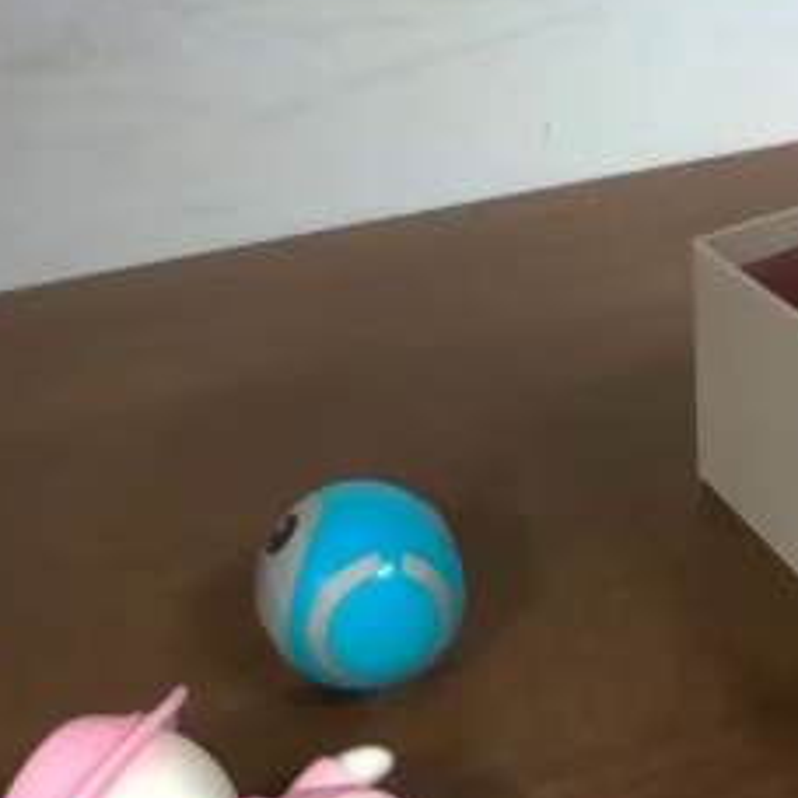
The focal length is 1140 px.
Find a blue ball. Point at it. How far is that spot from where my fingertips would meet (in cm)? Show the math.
Where the fingertips would meet: pixel (455, 766), depth ~ 9.5 cm
Blue ball: pixel (365, 600), depth ~ 30.2 cm
Ahead = object depth - fingertip depth = 30.2 - 9.5 = 20.7 cm
Right of the fingertips ~ -2.6 cm
Down from the fingertips ~ 2.9 cm
Total distance = sqrt(ahead**2 + right**2 + down**2) = sqrt(20.7**2 + (-2.6)**2 + 2.9**2) = 21.1 cm
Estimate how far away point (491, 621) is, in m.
0.353
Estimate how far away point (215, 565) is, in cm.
39.4
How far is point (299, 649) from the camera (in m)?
0.306
